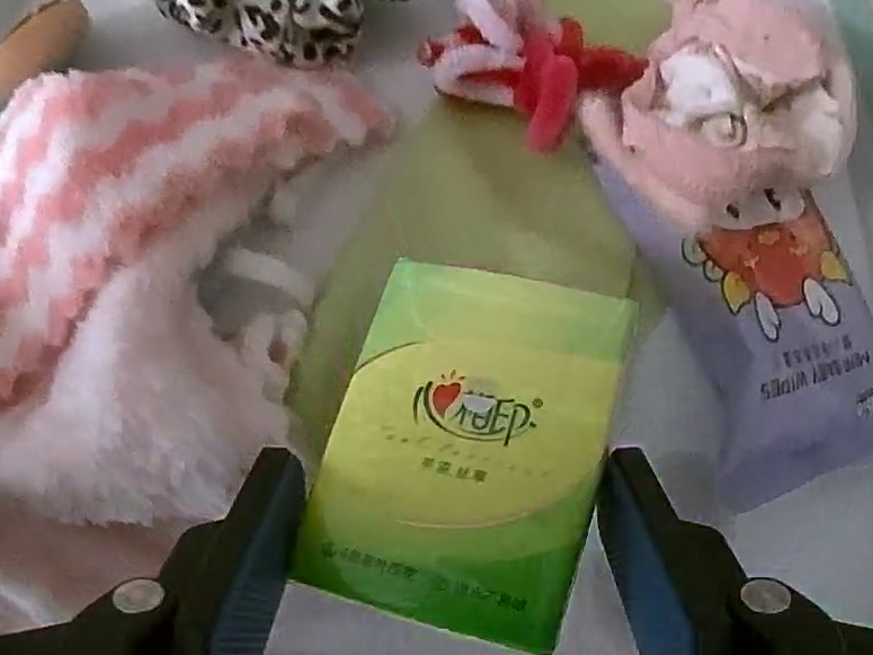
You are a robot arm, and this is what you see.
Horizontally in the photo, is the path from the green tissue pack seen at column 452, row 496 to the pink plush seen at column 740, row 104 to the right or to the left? right
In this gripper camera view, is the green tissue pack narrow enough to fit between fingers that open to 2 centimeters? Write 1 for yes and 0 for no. 0
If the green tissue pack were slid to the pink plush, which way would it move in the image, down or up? up
